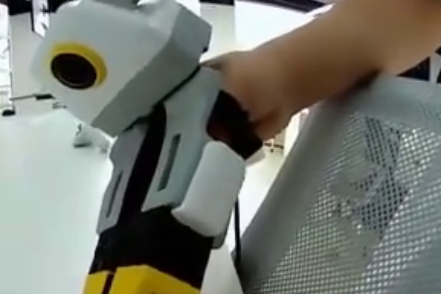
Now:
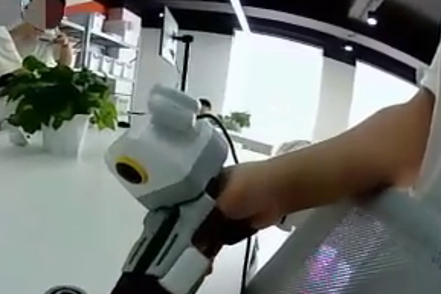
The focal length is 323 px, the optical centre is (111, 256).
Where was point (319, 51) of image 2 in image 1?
out of view
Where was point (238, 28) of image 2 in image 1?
out of view
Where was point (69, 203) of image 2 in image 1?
out of view
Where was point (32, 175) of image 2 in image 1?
out of view
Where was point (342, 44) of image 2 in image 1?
out of view
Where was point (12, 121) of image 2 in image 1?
out of view
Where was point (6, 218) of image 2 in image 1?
out of view
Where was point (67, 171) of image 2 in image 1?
out of view
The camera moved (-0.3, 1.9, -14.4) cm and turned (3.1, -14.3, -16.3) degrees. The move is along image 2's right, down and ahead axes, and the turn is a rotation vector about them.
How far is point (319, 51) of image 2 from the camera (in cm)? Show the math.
Same point in image 1: out of view, so can't triangulate
Estimated depth ~ 403.1 cm
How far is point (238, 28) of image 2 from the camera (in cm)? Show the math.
Same point in image 1: out of view, so can't triangulate
Estimated depth ~ 453.2 cm
